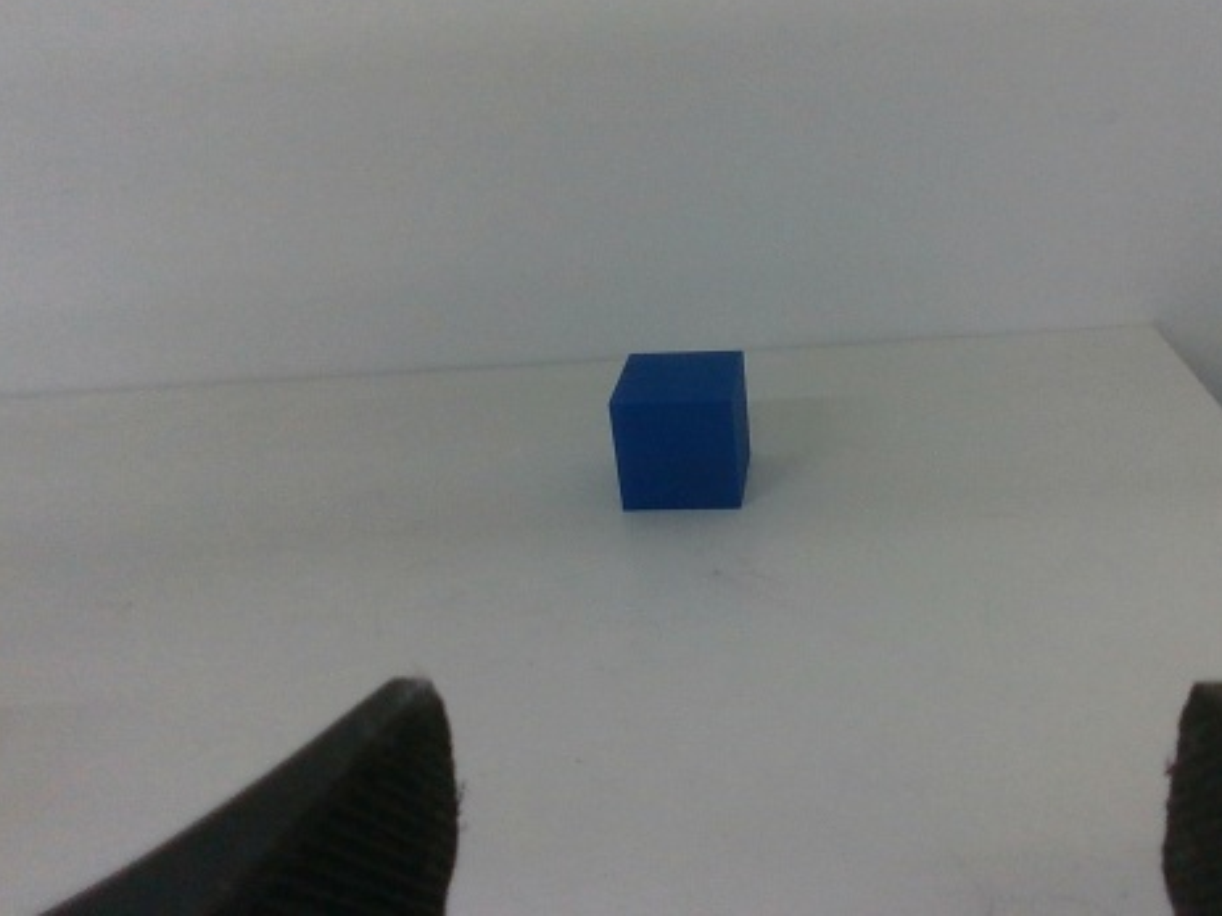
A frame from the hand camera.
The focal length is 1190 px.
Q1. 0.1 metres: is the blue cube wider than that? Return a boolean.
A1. false

